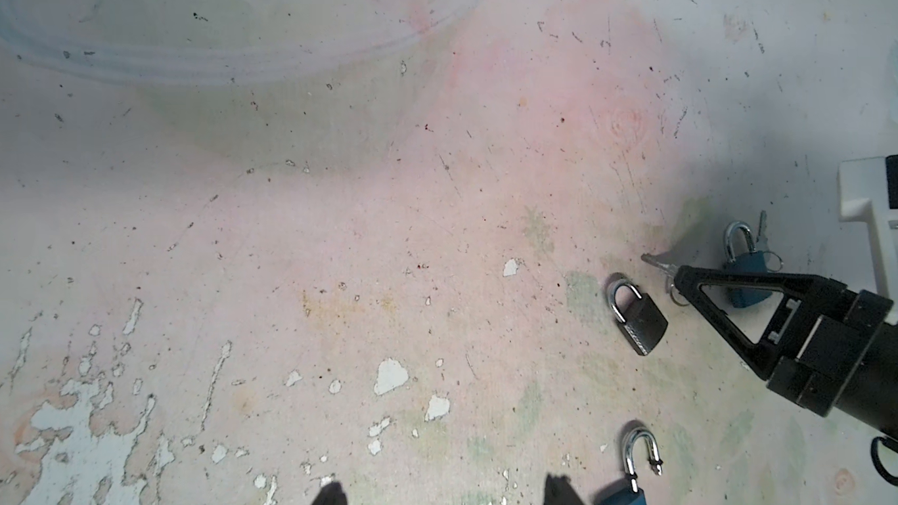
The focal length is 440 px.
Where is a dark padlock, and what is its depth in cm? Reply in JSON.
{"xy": [637, 320], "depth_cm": 31.2}
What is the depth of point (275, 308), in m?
0.241
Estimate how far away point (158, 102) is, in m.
0.227
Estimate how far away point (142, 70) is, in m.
0.225
